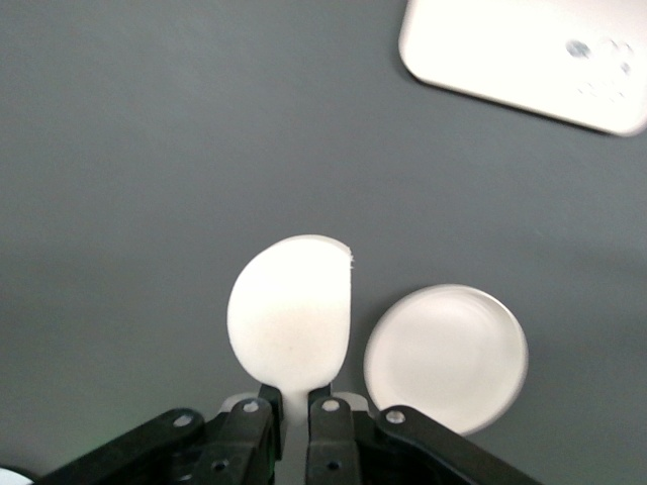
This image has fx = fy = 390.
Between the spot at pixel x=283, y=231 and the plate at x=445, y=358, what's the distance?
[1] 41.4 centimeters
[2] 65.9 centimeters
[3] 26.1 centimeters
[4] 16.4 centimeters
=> 3
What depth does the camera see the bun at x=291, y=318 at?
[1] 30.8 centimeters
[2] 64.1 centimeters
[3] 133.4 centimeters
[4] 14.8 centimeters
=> 4
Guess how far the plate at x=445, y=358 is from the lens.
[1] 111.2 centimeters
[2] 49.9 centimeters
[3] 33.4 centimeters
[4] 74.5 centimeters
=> 2
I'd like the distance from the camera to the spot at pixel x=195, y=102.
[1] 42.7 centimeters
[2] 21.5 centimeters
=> 1
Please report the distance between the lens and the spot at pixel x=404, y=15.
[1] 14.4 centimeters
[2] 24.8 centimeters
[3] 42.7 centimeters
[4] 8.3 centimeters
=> 3
